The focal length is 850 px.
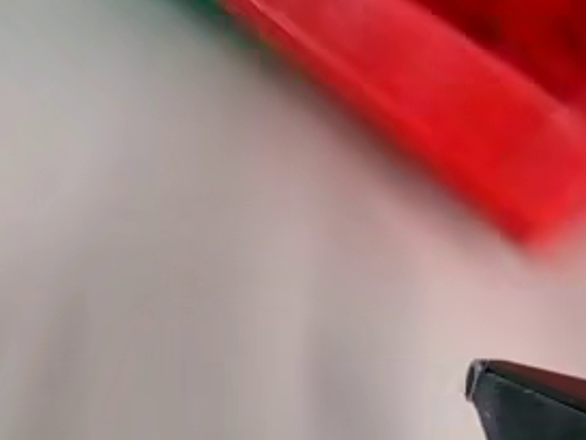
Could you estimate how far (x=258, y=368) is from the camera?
0.189m

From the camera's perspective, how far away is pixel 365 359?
19.6 cm

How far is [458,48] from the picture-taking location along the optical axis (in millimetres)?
221

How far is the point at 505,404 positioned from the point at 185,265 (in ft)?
0.397

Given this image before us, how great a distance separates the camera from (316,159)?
0.244 metres

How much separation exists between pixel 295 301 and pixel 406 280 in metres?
0.029

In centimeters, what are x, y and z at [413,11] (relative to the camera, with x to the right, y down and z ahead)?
(2.9, -5.1, 22.7)

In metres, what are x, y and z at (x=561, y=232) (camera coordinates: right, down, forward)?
(0.062, 0.004, 0.214)

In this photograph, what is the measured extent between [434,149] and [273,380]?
7.5cm

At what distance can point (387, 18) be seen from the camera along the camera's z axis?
0.231 meters

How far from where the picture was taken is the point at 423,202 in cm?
23.7

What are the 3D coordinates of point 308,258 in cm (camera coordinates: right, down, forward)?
(0.3, 1.0, 21.7)

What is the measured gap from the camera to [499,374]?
4.01 inches

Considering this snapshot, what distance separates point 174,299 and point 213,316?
0.010 metres

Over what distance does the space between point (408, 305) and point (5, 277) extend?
0.317ft

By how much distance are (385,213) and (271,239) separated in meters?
0.033

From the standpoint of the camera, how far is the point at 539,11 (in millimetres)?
245

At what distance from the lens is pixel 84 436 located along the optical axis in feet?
0.550
